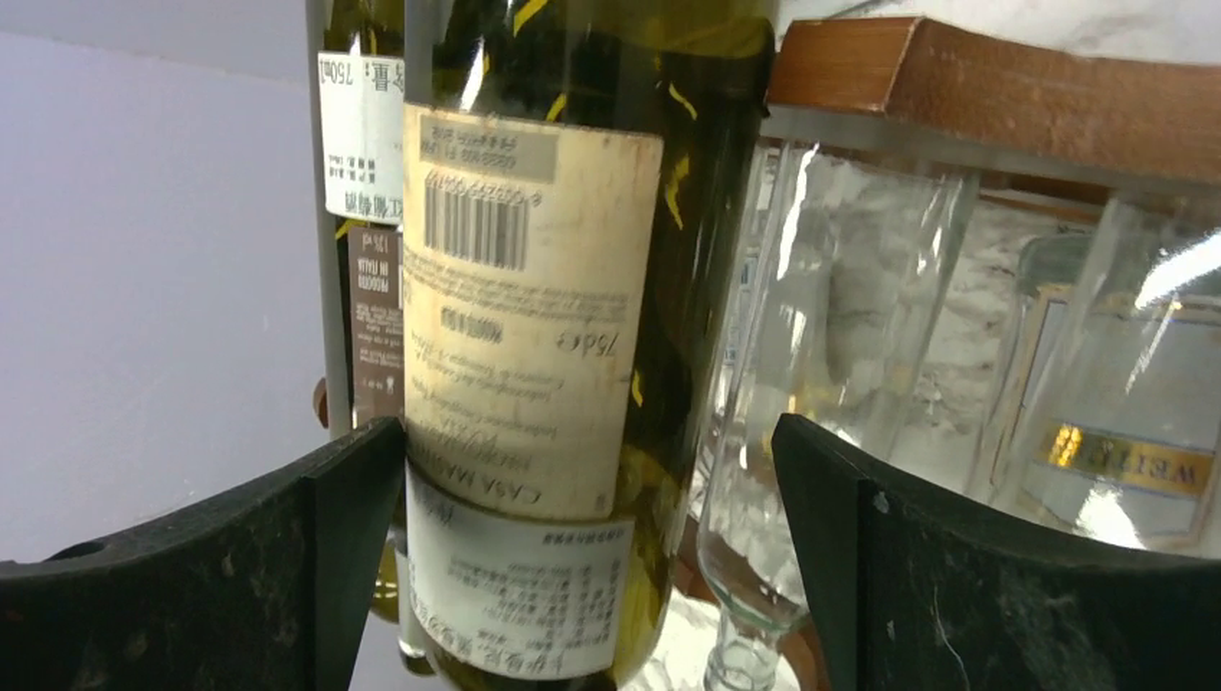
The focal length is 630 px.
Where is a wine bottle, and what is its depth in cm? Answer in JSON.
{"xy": [582, 104], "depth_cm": 9.9}
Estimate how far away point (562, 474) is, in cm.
12.4
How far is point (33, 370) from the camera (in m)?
0.535
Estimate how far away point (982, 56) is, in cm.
9.9
